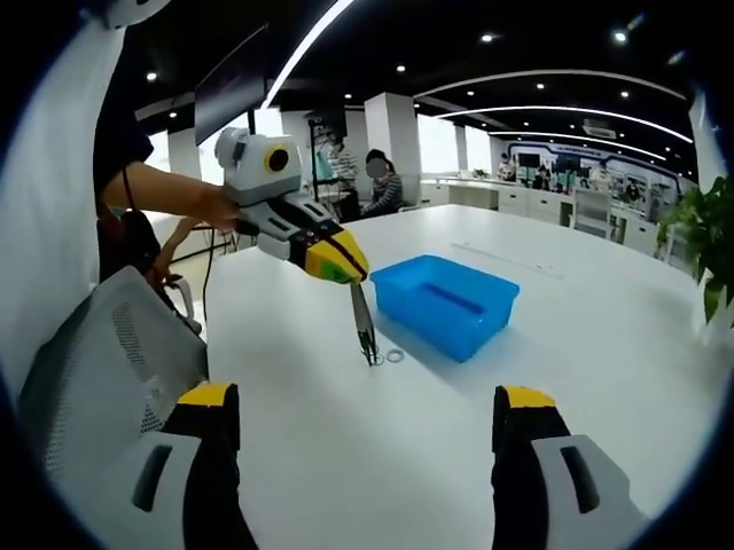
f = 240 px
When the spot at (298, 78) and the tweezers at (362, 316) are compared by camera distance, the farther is the spot at (298, 78).
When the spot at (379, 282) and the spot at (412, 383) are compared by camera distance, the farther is the spot at (379, 282).
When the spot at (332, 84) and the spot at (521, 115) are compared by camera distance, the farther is the spot at (521, 115).
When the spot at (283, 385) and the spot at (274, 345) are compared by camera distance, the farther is the spot at (274, 345).
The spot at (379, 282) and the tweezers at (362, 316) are 4.2 in apart.
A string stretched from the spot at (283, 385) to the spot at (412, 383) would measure 5.1 in.
